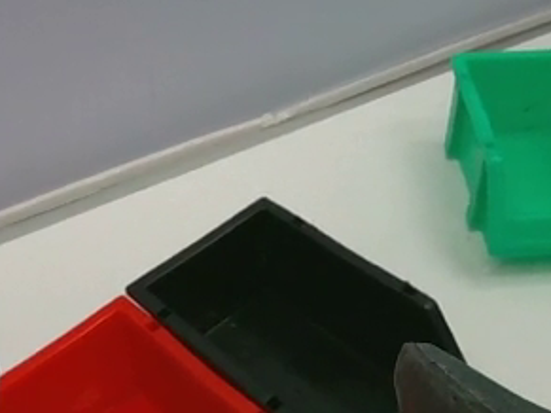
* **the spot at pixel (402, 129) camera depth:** 0.68 meters
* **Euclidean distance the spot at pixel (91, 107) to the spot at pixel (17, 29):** 0.09 meters
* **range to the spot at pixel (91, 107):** 0.62 meters
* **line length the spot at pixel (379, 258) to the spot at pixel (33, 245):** 0.27 meters
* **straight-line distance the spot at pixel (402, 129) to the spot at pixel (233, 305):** 0.26 meters
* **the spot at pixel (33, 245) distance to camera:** 0.58 meters
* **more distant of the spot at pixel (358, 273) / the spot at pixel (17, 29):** the spot at pixel (17, 29)
